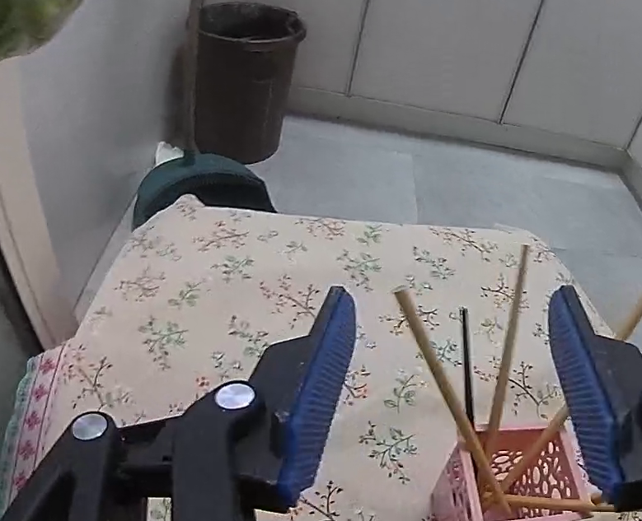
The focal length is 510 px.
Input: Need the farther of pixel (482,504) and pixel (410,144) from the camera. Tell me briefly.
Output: Of the pair pixel (482,504) and pixel (410,144), the one farther out is pixel (410,144).
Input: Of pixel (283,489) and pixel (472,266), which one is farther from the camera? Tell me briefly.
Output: Of pixel (472,266) and pixel (283,489), the camera is farther from pixel (472,266).
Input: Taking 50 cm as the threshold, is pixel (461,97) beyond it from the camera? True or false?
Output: True.
